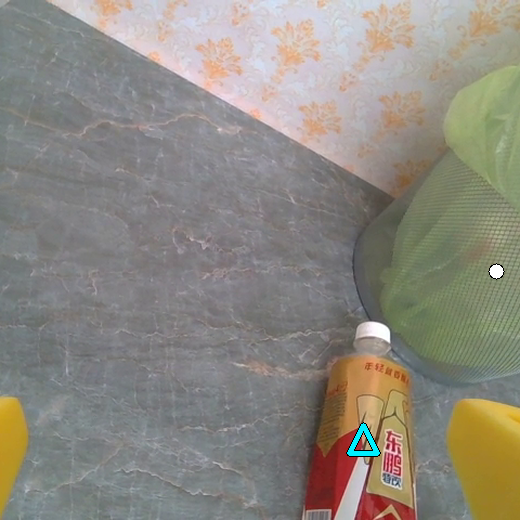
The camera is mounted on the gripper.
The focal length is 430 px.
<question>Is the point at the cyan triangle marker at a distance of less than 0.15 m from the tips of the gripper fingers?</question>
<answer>No</answer>
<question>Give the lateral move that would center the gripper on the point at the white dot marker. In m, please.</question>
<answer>0.198 to the right</answer>
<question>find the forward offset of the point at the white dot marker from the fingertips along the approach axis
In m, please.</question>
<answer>0.221</answer>
